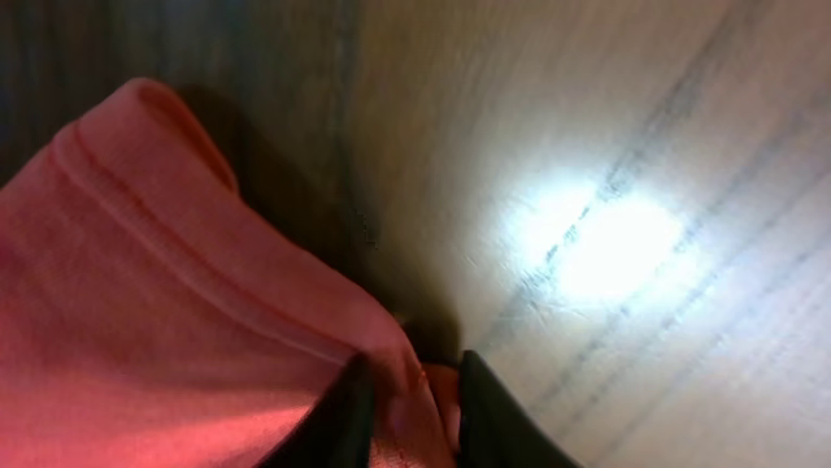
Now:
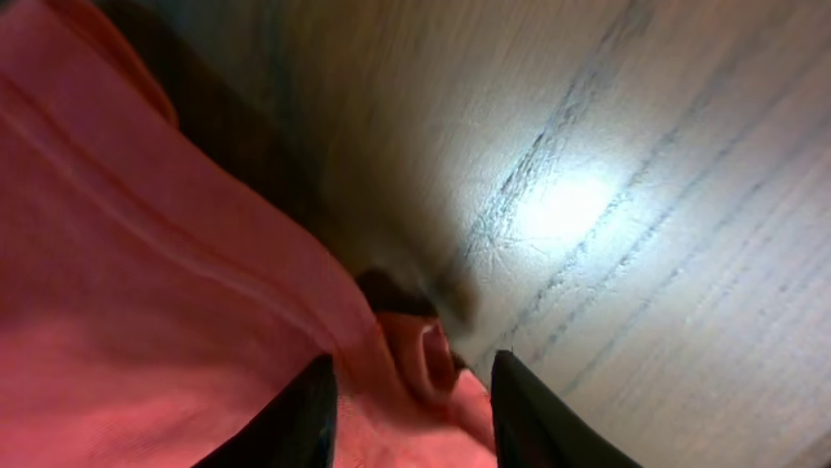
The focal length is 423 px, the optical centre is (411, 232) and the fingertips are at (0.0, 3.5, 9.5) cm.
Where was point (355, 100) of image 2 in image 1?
[409, 176]
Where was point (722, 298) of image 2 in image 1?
[770, 364]
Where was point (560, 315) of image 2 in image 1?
[602, 377]
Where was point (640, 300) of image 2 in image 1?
[684, 365]
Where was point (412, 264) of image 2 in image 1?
[457, 327]
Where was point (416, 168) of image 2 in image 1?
[464, 238]
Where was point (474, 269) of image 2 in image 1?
[517, 333]
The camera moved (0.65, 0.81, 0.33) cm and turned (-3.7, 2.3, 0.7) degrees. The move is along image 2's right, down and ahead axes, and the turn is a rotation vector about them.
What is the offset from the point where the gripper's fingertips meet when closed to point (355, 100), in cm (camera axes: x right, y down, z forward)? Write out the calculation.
Same point in image 1: (409, 176)
Lens distortion: small
Corrected for the turn = (409, 176) rotated by (3.7, -2.3, -0.7) degrees = (391, 148)
Shift in y = 148 − 100 = 48 px
Pixels from centre = 148 − 232 = -84 px
Depth = (focal length × move down − pixels from centre × move ahead) / shift = (423 × 0.81 − (-84) × 0.33) / 48 = (342.63 − (-27.72)) / 48 = 370.35 / 48 = 7.7 cm
Right of the camera = (x − centre x) × depth / focal length = (355 − 411) × 7.7 / 423 = -1.0 cm
Down from the camera = (y − centre y) × depth / focal length = (100 − 232) × 7.7 / 423 = -2.4 cm
From the fingertips = (right, down, depth) − fingertips = (-1.0, -2.4, 7.7) − (0.0, 3.5, 9.5) = (-1.0, -5.9, -1.8) cm
Is that point where the fingertips would close? no
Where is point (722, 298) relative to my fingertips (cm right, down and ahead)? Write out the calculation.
Same point in image 1: (770, 364)
Lens distortion: small
Corrected for the turn = (770, 364) rotated by (3.7, -2.3, -0.7) degrees = (737, 327)
Shift in y = 327 − 298 = 29 px
Pixels from centre = 327 − 232 = 95 px
Depth = (focal length × move down − pixels from centre × move ahead) / shift = (423 × 0.81 − 95 × 0.33) / 29 = (342.63 − 31.35) / 29 = 311.28 / 29 = 10.7 cm
Right of the camera = (x − centre x) × depth / focal length = (722 − 411) × 10.7 / 423 = 7.9 cm
Down from the camera = (y − centre y) × depth / focal length = (298 − 232) × 10.7 / 423 = 1.7 cm
From the fingertips = (right, down, depth) − fingertips = (7.9, 1.7, 10.7) − (0.0, 3.5, 9.5) = (7.9, -1.8, 1.2) cm
Is that point where the fingertips would close? no
